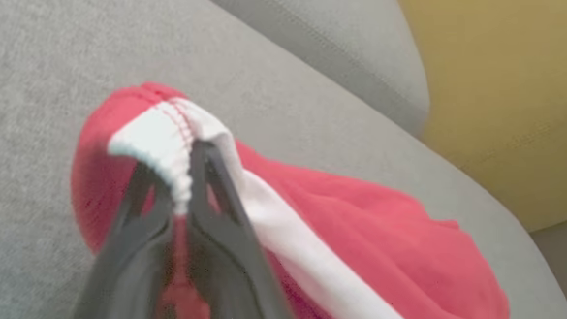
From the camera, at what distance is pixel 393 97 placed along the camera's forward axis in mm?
646

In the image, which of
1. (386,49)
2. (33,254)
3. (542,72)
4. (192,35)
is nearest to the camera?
(33,254)

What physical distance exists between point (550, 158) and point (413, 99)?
0.210 m

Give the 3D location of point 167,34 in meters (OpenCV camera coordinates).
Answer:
(-0.060, -0.066, 0.238)

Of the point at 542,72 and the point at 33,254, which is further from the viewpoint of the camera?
the point at 542,72

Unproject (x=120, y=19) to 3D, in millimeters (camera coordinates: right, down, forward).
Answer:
(-77, -67, 213)

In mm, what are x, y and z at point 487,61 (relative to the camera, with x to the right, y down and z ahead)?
(297, -148, 768)

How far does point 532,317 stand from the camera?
1.563ft

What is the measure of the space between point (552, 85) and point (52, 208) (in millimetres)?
718

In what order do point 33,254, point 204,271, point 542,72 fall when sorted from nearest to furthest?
point 204,271 → point 33,254 → point 542,72

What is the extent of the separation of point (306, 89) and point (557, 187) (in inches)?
23.55

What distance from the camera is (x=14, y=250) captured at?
0.124 m

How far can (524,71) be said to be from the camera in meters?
0.731

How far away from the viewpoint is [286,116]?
0.287 metres

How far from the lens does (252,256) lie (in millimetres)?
75

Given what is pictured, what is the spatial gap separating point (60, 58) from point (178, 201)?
118 millimetres

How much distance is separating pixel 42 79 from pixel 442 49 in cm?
76.0

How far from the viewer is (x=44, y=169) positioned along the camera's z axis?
0.142 meters

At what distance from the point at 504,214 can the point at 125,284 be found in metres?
0.639

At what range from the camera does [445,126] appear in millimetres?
778

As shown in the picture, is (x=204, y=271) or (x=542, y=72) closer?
(x=204, y=271)

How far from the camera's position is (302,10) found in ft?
1.709
